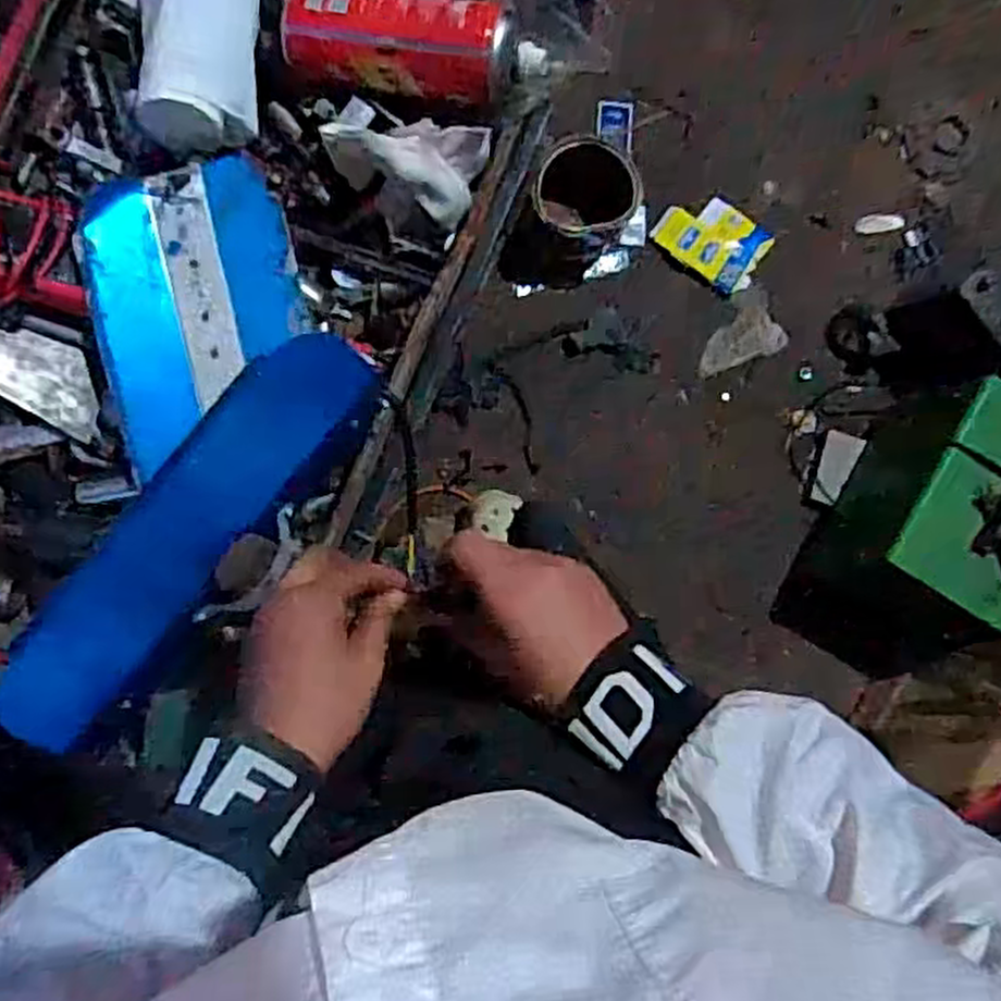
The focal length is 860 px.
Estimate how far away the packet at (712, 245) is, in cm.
142.3
